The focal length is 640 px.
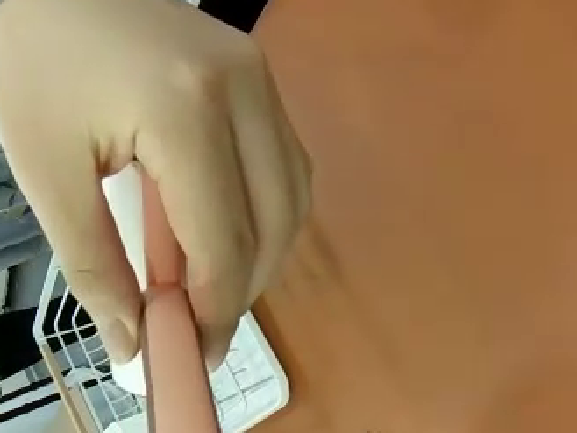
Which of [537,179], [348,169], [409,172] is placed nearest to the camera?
[537,179]

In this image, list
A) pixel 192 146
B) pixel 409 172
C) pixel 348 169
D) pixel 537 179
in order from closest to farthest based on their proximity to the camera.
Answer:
pixel 192 146 < pixel 537 179 < pixel 409 172 < pixel 348 169

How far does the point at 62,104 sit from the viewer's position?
20.9 centimetres

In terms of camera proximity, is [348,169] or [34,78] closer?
[34,78]

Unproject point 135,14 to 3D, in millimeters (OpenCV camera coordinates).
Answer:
(-51, -72, 211)

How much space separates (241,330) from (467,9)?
17.66 inches

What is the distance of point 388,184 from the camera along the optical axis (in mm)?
526

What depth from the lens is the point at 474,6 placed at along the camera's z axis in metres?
0.424

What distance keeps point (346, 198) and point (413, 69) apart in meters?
0.139

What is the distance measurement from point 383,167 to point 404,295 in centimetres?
11.0

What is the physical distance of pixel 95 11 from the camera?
21.0cm

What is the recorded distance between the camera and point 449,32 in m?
0.445

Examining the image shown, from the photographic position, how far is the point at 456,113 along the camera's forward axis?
0.459 metres

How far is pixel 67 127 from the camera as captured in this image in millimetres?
210

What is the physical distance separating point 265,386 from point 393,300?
0.750 ft

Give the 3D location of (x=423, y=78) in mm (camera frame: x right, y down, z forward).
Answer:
(105, -107, 474)

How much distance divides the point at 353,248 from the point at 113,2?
0.396 m

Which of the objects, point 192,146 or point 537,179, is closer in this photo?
point 192,146

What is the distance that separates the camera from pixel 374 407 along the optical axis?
0.596m

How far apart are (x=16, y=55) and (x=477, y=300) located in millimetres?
383

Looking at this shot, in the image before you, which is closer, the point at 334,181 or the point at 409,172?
the point at 409,172

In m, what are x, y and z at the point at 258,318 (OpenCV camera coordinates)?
(-0.033, 0.115, 0.715)

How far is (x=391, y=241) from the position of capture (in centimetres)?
53.7
